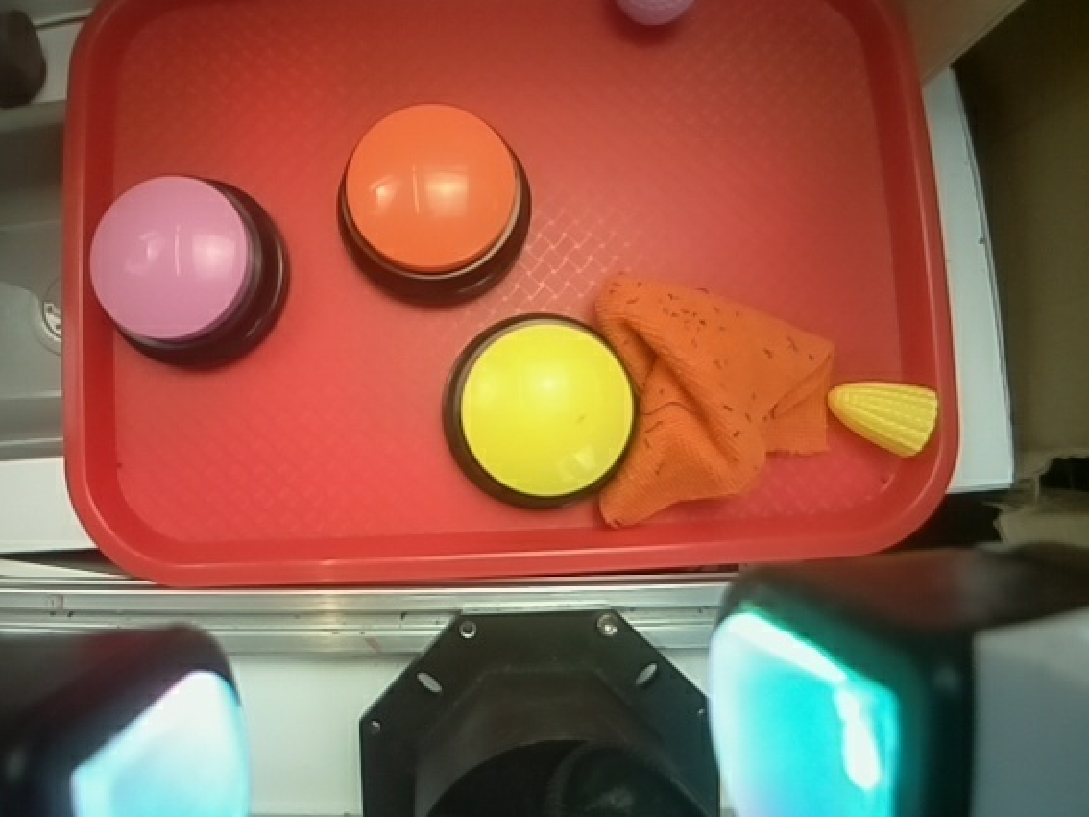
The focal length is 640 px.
gripper aperture needed for the yellow dome button, in m? ~0.078 m.
Give the depth of the crumpled orange cloth relative to the camera. (in m) ~0.249 m.
Report the depth value at the yellow dome button. (in m) ~0.256 m.
